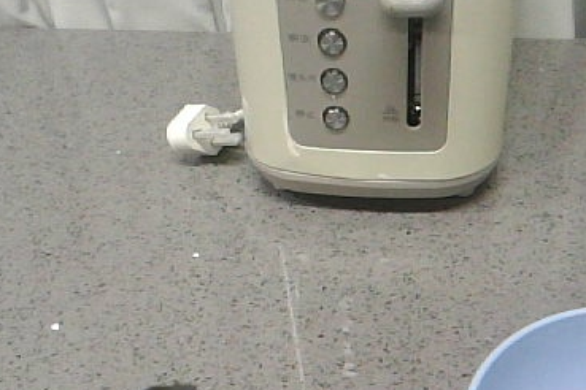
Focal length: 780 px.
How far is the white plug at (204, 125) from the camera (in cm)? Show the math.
True size ≈ 3.0 cm
Opposite edges: (204, 105), (204, 154)
Size in pixels = 154 − 105 = 49 px
Distance from the camera = focal length × true size / size in pixels = 780 × 3.0 / 49 = 47.8 cm
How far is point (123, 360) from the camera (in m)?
0.36
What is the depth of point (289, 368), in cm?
35.3
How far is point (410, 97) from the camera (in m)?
0.39
